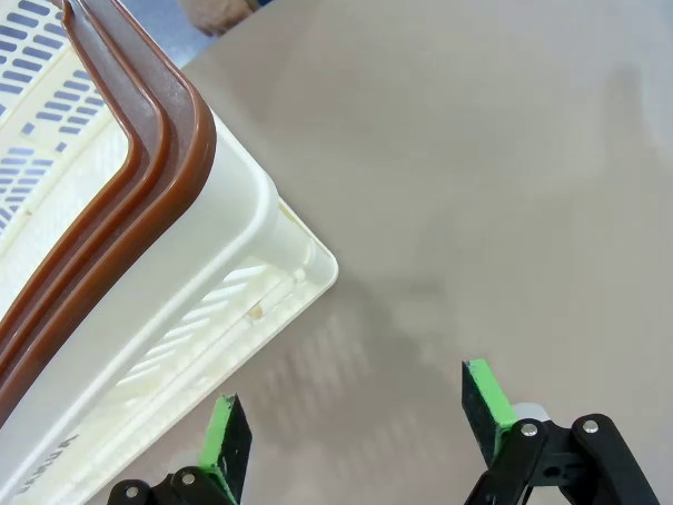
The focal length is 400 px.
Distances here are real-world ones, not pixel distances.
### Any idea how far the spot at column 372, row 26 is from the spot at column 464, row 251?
My estimate is 21.0 cm.

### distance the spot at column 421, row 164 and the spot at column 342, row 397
Estimated: 17.6 cm.

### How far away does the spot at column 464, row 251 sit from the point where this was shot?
I'd estimate 27.1 cm.

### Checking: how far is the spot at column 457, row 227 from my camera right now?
It's about 27.4 cm away.

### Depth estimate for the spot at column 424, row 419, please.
It's about 25.4 cm away.

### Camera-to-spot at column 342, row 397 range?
Its depth is about 26.5 cm.

